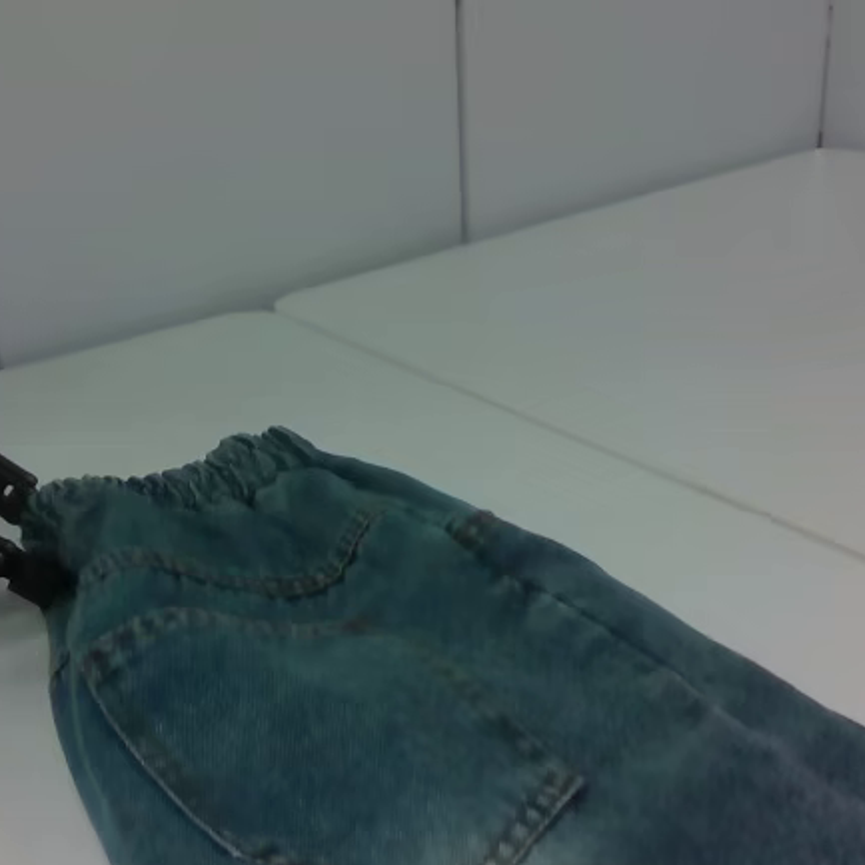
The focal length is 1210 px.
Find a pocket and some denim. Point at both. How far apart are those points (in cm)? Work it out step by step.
Pocket: at (328, 750), depth ≈ 38.8 cm
Denim: at (368, 720), depth ≈ 39.9 cm
Difference in the image plane ≈ 1.6 cm
Depth difference = 39.9 − 38.8 = 1.1 cm
Distance = √(difference in the image plane² + depth difference²) = √(1.6² + 1.1²) = 1.9 cm
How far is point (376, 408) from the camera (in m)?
0.677
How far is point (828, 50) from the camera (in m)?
1.057
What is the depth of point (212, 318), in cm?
86.8
